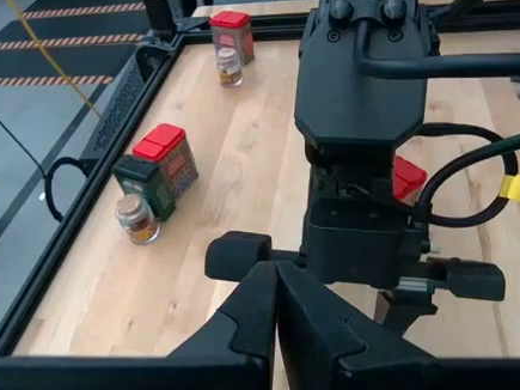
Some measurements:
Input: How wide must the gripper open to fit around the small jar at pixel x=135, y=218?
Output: 37 mm
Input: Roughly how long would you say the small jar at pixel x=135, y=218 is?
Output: 65 mm
